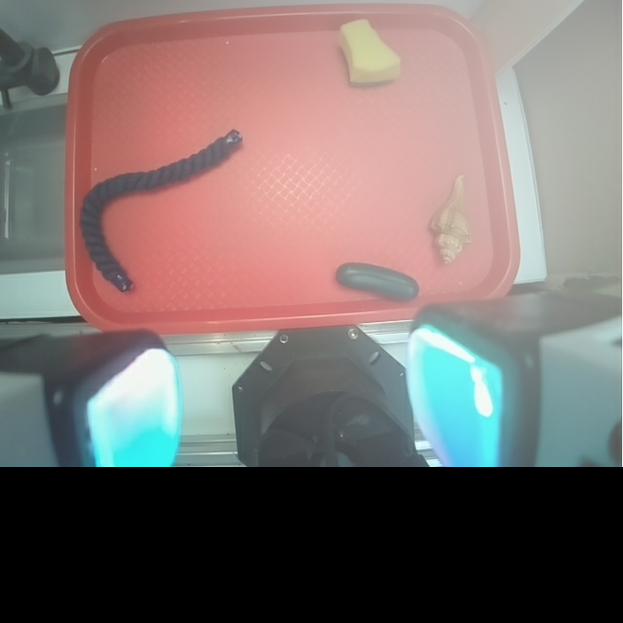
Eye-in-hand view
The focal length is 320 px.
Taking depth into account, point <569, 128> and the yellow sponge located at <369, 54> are 19.1 centimetres apart.
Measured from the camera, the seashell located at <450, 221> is 27.7 centimetres away.
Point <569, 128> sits 26.2 centimetres from the camera.
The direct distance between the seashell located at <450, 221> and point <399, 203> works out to 4.6 centimetres.
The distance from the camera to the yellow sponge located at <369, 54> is 28.4 centimetres.
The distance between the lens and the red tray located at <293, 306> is 27.7 centimetres.
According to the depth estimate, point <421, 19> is 29.3 centimetres from the camera.
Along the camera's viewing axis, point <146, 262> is 28.0 centimetres out.
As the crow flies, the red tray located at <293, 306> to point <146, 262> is 13.5 centimetres.
